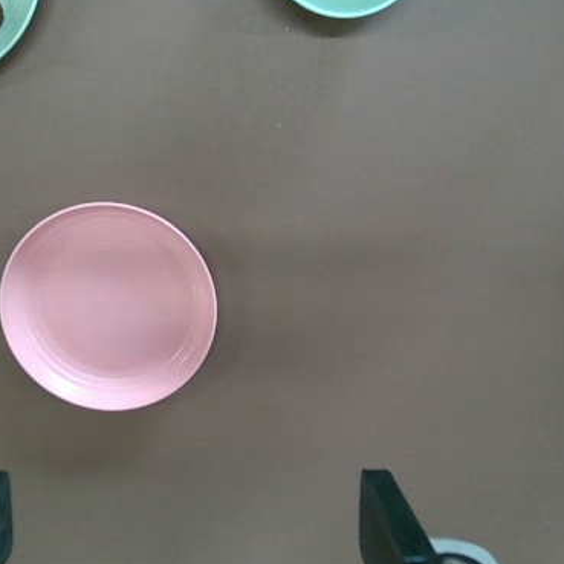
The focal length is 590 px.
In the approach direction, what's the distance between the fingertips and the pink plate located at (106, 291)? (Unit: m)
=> 0.396 m
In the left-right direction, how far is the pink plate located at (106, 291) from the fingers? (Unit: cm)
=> left: 10.2 cm
